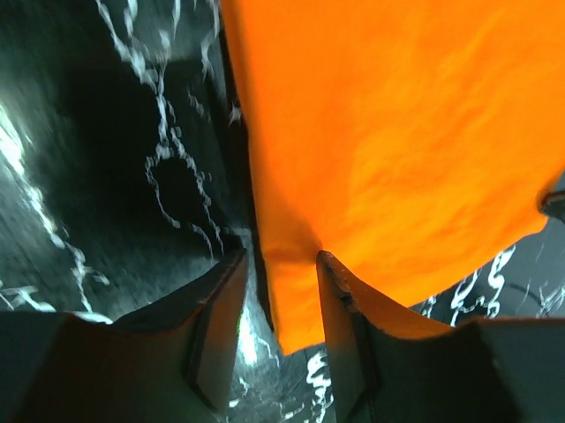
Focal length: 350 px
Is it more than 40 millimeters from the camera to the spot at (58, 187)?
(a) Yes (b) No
a
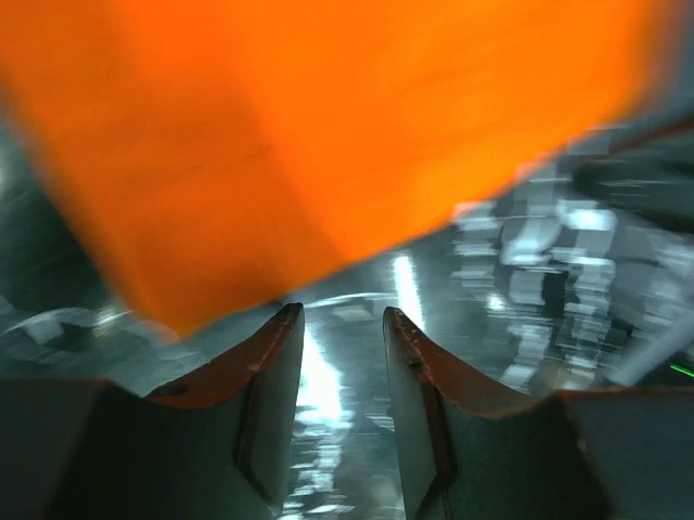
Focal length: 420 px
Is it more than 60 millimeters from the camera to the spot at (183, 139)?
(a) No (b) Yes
b
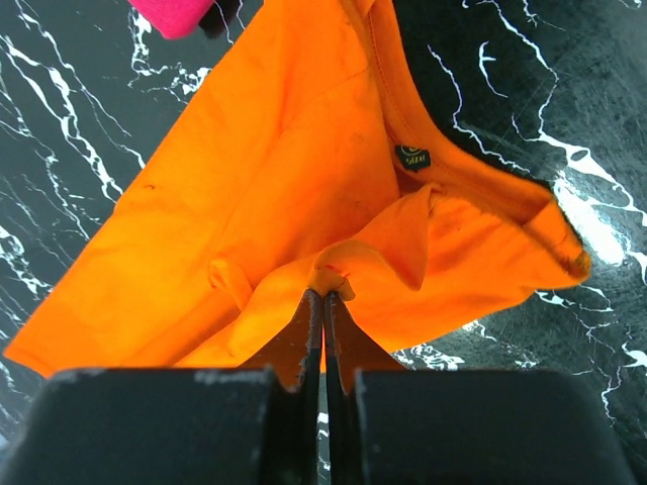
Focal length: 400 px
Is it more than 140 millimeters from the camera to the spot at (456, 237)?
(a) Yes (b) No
a
